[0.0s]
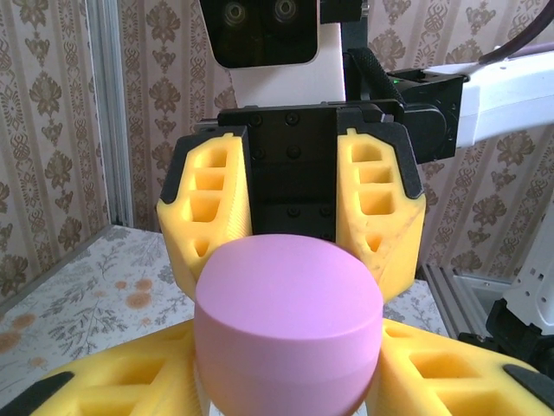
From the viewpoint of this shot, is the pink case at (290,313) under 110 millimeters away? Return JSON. {"estimate": true}
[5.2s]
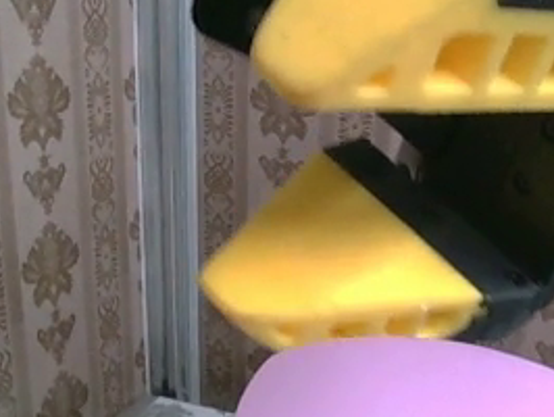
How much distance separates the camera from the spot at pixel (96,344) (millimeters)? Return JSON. {"estimate_mm": 789}
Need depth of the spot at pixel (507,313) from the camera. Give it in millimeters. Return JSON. {"estimate_mm": 187}
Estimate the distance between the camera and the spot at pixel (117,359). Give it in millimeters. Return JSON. {"estimate_mm": 819}
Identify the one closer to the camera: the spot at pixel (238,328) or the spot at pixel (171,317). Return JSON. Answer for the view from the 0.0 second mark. {"estimate": "spot at pixel (238,328)"}
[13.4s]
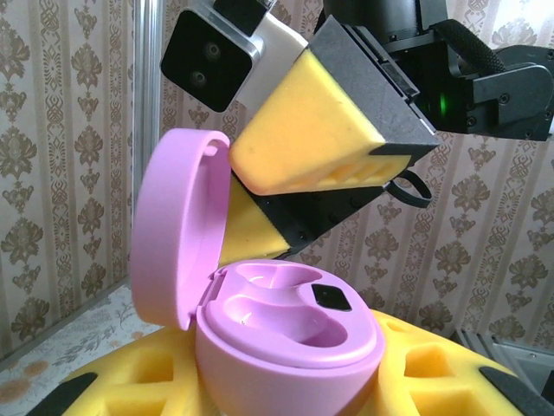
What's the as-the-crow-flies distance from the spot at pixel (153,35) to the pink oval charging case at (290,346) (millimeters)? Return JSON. {"estimate_mm": 770}
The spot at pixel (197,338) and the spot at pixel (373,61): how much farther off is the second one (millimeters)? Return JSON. {"estimate_mm": 59}
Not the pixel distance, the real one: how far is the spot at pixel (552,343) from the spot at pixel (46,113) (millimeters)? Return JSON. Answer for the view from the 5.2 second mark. {"estimate_mm": 470}
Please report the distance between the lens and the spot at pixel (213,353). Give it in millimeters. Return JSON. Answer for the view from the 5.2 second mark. {"estimate_mm": 873}
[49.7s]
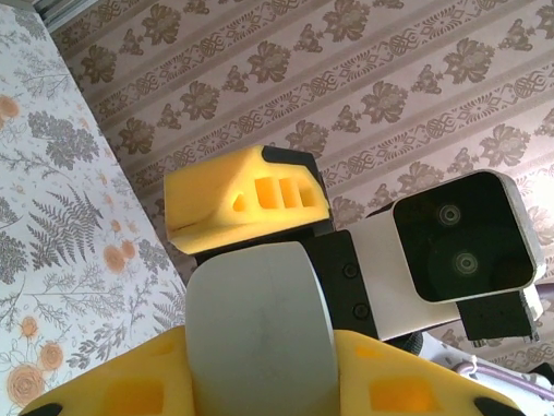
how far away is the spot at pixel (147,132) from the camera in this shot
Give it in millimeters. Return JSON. {"estimate_mm": 745}
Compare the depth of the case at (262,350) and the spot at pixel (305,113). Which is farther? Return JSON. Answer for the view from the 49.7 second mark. {"estimate": "spot at pixel (305,113)"}
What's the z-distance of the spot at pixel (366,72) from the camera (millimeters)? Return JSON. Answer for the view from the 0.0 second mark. {"estimate_mm": 210}
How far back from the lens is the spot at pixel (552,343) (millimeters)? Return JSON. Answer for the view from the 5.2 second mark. {"estimate_mm": 698}
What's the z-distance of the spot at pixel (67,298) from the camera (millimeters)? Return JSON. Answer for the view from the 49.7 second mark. {"estimate_mm": 482}
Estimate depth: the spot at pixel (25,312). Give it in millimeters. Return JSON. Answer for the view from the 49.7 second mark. {"estimate_mm": 425}
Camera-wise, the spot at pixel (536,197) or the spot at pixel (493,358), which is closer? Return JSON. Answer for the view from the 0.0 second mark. {"estimate": "spot at pixel (493,358)"}
